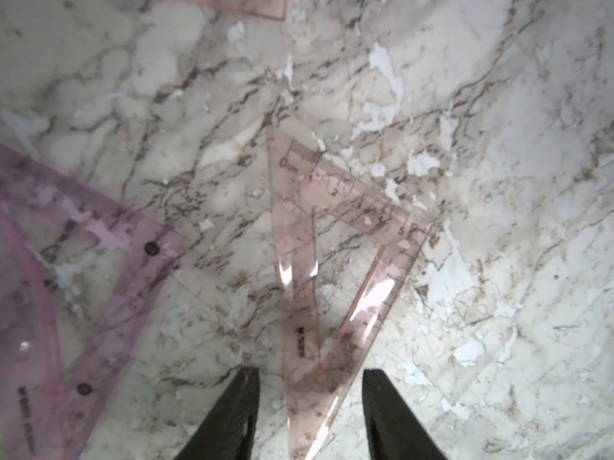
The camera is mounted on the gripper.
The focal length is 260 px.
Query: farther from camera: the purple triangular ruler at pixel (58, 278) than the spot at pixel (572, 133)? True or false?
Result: false
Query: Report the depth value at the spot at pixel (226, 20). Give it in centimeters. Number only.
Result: 8.0
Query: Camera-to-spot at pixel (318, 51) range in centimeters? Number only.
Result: 8.7
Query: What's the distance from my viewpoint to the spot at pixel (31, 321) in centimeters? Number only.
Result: 8.2
